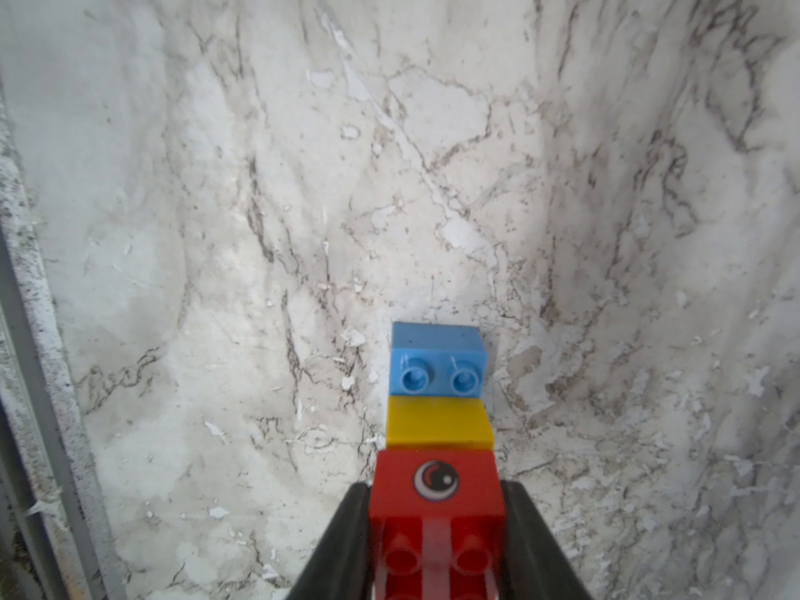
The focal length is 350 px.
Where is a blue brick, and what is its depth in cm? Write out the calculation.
Position in the image: (437, 353)
Edge pixels: (390, 358), (486, 363)
Span in the image = √((486 − 390)² + (363 − 358)²) = 96 px
Real span ≈ 3.1 cm
Distance = focal length × real span ÷ span in the image = 350 × 3.1 ÷ 96 = 11.3 cm
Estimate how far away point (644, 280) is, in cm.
13.1
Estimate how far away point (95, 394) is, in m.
0.130
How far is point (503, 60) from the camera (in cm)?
10.2
